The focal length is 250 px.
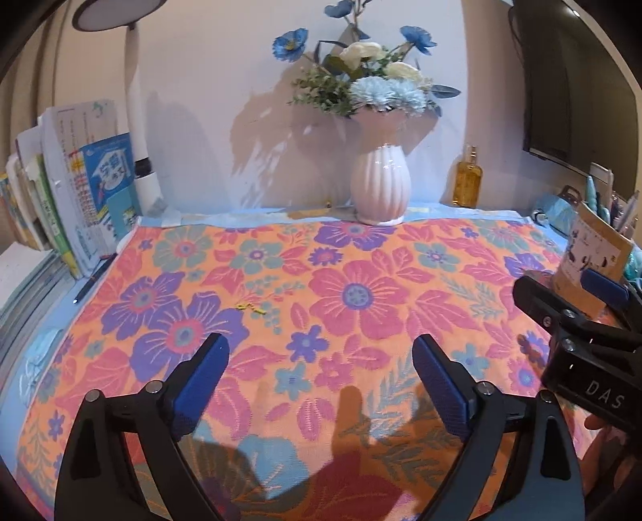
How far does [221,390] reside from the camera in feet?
0.488

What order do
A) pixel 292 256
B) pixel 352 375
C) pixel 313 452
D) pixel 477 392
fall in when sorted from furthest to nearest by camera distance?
1. pixel 292 256
2. pixel 352 375
3. pixel 313 452
4. pixel 477 392

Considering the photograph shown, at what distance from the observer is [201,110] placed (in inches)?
13.13

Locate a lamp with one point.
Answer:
(136, 112)

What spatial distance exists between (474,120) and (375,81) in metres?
0.277

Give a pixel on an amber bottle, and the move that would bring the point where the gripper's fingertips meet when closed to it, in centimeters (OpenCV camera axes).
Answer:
(467,180), offset (30.0, -21.4, 27.3)

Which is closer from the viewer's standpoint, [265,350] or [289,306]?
[265,350]

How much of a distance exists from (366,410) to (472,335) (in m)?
0.116

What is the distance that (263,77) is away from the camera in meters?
0.314

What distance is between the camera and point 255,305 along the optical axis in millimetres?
221

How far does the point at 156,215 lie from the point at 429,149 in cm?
51.7

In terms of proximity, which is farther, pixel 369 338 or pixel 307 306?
pixel 307 306

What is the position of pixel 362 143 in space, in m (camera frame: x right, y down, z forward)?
(0.063, -0.180, 0.315)

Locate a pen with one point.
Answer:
[94, 278]

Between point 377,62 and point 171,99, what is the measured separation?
35.9cm

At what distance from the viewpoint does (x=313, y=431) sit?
0.127 metres

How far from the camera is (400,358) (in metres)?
0.168

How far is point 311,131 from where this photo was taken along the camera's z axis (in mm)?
377

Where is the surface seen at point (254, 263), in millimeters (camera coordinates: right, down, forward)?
(-74, -7, 279)

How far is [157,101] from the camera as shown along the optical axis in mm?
305
